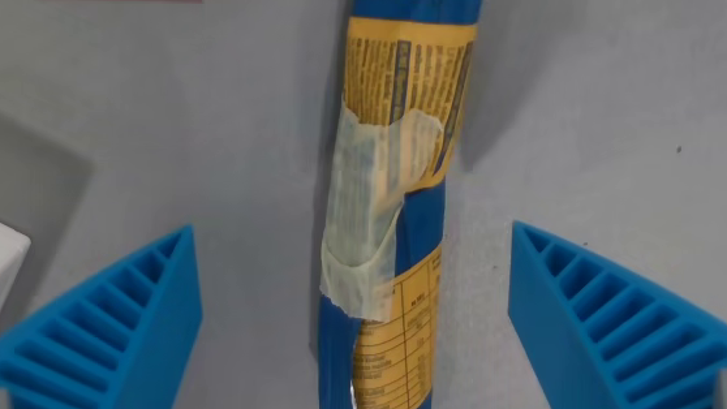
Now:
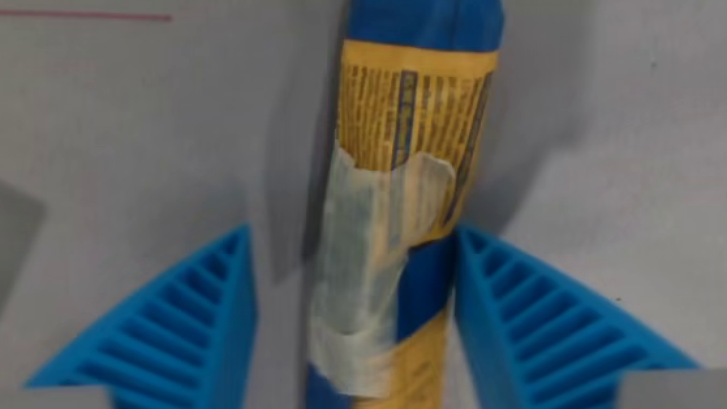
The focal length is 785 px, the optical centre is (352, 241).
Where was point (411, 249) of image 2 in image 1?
[406, 194]
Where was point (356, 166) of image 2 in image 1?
[360, 122]
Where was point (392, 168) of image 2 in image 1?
[390, 123]
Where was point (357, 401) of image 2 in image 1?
[365, 324]
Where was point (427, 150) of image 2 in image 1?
[419, 107]
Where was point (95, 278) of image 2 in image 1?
[136, 227]
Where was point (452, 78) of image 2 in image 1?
[439, 47]
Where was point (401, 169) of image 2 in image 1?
[398, 124]
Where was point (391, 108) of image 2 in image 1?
[389, 72]
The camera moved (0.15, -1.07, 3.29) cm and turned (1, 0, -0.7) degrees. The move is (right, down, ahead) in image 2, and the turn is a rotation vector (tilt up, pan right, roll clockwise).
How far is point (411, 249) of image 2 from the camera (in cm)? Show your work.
In image 1: (406, 194)
Lens distortion: small
Corrected for the turn = (406, 194) rotated by (-1, 0, 0.7) degrees = (406, 208)
Parallax in y = 208 - 249 = -41 px
Pixels from centre = 208 - 241 = -33 px
Depth = (focal length × move down - pixels from centre × move ahead) / parallax = (785 × (-1.07) - (-33) × 3.29) / (-41) = (-839.95 - (-108.57)) / (-41) = -731.38 / (-41) = 17.8 cm
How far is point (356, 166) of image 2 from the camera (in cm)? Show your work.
In image 1: (360, 122)
Lens distortion: small
Corrected for the turn = (360, 122) rotated by (-1, 0, 0.7) degrees = (361, 136)
Parallax in y = 136 - 166 = -30 px
Pixels from centre = 136 - 241 = -105 px
Depth = (focal length × move down - pixels from centre × move ahead) / parallax = (785 × (-1.07) - (-105) × 3.29) / (-30) = (-839.95 - (-345.45)) / (-30) = -494.5 / (-30) = 16.5 cm
